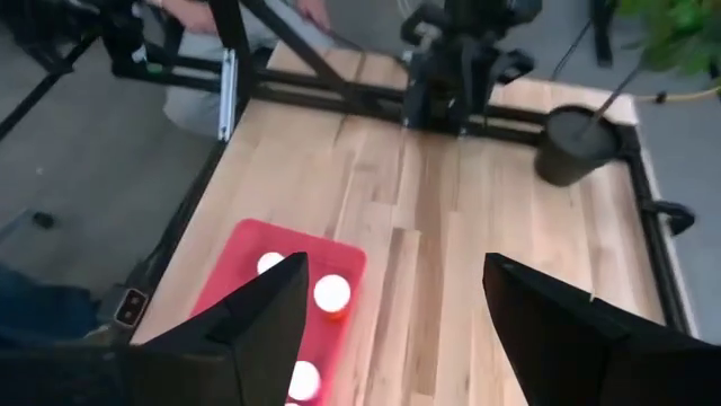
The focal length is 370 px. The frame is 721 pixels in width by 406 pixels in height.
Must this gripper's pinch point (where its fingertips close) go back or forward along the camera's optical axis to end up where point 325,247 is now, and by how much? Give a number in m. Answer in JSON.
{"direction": "forward", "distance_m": 0.391}

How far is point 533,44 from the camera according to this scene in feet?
7.542

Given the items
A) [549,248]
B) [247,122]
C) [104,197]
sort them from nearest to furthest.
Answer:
[549,248], [247,122], [104,197]

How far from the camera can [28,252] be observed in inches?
56.89

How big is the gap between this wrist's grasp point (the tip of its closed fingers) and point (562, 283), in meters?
0.043

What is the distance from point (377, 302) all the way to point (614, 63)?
249.2 centimetres

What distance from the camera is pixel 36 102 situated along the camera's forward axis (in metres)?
1.856

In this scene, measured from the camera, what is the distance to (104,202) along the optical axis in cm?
157.7

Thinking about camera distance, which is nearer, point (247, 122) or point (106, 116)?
point (247, 122)

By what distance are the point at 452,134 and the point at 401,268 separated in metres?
0.291

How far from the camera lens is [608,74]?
85.47 inches

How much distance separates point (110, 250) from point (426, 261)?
4.764 feet

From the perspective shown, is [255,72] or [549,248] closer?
[549,248]

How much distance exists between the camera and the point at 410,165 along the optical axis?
2.143 feet

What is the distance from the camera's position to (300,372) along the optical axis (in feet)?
1.327

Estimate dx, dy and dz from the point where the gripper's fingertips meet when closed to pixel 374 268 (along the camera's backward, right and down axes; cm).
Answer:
(-43.9, 0.1, 7.9)

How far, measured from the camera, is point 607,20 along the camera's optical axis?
2461mm

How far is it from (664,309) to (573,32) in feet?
8.032

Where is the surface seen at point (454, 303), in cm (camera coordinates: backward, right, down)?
(-52.5, 12.6, 14.4)

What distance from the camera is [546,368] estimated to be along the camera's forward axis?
0.250 feet

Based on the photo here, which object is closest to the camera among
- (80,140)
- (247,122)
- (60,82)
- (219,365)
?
(219,365)

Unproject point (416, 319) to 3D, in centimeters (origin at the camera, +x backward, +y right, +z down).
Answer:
(-51.1, 7.0, 16.3)

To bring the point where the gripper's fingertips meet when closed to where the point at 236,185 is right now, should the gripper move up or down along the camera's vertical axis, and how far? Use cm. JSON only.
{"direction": "up", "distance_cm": 4.9}

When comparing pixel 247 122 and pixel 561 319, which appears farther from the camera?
pixel 247 122

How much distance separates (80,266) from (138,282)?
125.7 centimetres

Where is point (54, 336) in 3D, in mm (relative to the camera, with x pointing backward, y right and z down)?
(-1067, -921, 393)

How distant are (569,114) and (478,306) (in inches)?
14.15
